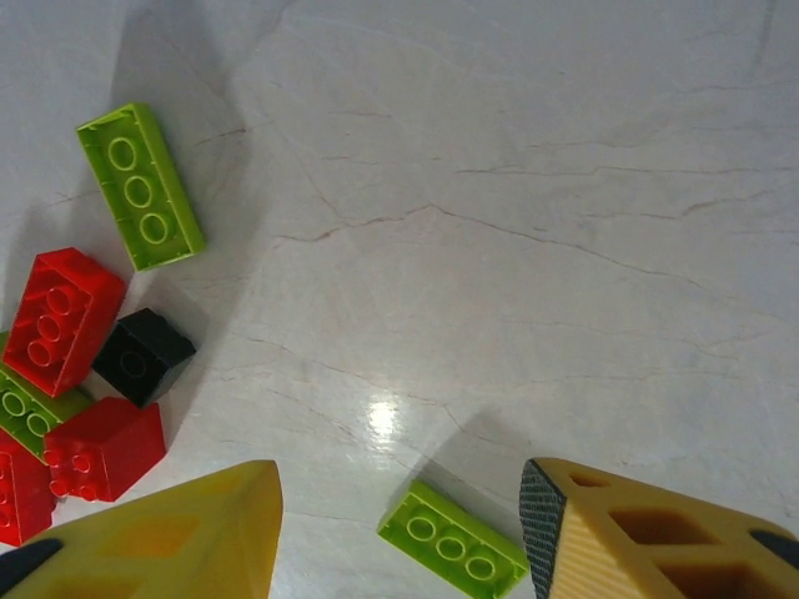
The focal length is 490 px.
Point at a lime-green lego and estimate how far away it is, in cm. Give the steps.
Pixel: (122, 144)
Endpoints: (110, 114), (173, 261)
Size in the image = √((173 - 110)² + (261 - 114)²) = 160 px
Real size ≈ 6.4 cm
Depth = focal length · real size / size in the image = 490 · 6.4 / 160 = 19.6 cm
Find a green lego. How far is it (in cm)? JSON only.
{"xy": [31, 412], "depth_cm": 24.6}
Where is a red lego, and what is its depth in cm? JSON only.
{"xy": [73, 298], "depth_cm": 21.5}
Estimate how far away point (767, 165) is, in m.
0.16
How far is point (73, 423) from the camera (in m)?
0.23
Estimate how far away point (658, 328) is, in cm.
18.6
